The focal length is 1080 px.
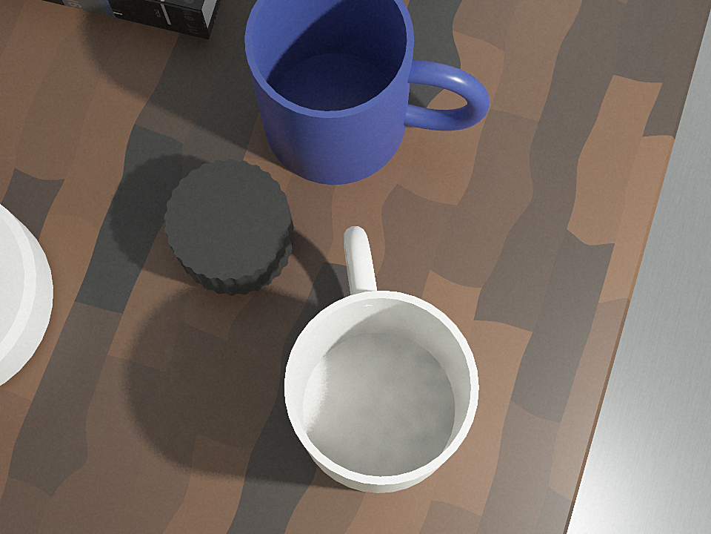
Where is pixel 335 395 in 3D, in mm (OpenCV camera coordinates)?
(-9, 59, 494)

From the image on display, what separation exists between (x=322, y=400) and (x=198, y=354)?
6.3cm

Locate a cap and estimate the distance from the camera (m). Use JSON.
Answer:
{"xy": [230, 227], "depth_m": 0.485}

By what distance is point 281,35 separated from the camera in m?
0.495

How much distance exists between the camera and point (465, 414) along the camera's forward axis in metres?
0.425

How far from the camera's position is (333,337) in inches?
18.77

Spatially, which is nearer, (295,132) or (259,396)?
(295,132)

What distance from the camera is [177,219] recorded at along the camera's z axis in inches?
19.15

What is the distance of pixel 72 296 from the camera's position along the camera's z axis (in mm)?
511

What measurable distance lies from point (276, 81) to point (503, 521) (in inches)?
9.23

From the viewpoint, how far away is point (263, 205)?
19.21 inches

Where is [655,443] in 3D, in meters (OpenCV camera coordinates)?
(0.375, 0.221, 1.347)

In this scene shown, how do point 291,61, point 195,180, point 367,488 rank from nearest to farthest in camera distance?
point 367,488
point 195,180
point 291,61

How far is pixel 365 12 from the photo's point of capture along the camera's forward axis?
48.6 cm

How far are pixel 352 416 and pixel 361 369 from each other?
0.072ft

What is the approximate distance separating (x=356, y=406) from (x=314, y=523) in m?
0.056

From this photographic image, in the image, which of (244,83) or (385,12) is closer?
(385,12)

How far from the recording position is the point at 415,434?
490 millimetres
